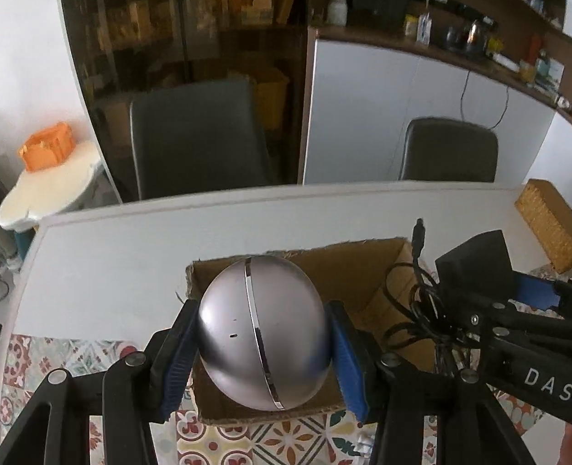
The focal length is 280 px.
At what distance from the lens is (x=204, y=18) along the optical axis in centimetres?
73.5

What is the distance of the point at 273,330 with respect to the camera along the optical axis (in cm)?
9.1

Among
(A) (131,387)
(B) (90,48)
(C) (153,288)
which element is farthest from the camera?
(B) (90,48)

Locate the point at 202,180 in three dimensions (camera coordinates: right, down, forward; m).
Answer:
(-0.245, -0.155, 0.798)

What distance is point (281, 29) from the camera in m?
0.789

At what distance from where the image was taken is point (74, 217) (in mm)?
480

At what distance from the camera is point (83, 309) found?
0.352m

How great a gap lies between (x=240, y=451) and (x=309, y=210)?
41.4cm

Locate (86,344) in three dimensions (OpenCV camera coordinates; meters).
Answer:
(-0.294, 0.168, 0.316)

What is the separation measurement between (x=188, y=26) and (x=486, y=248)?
1036mm

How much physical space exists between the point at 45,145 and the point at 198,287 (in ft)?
4.362

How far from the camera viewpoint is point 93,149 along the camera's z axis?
1.103 metres

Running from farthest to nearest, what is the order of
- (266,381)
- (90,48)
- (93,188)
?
(93,188)
(90,48)
(266,381)

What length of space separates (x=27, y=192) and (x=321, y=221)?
4.364 feet

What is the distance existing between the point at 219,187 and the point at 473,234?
0.695m

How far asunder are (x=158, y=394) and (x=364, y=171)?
116.4 cm

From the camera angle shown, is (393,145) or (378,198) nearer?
(378,198)

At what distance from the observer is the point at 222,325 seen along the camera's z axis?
0.094m

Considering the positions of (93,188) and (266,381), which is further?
(93,188)

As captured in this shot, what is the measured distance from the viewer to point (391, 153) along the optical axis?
107.0 cm

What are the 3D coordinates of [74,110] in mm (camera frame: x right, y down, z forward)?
(-1075, -640, 1039)

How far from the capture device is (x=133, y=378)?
6.2cm

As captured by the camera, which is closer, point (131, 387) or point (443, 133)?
point (131, 387)
